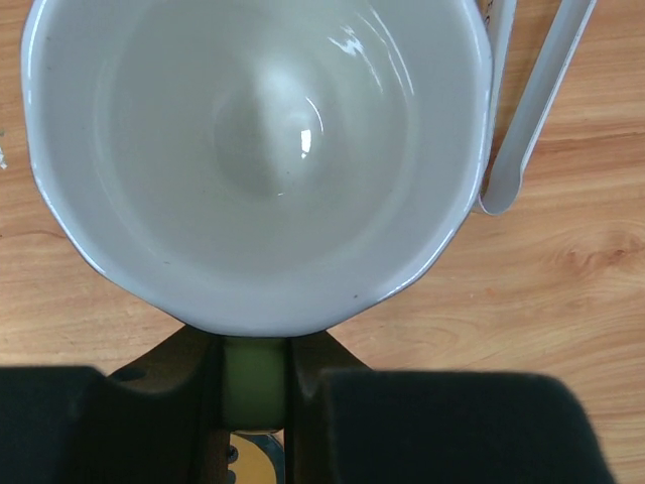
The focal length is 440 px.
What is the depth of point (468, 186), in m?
0.08
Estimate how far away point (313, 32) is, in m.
0.09
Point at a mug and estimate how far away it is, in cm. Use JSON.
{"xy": [257, 130], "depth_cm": 10.1}
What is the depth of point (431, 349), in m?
0.20
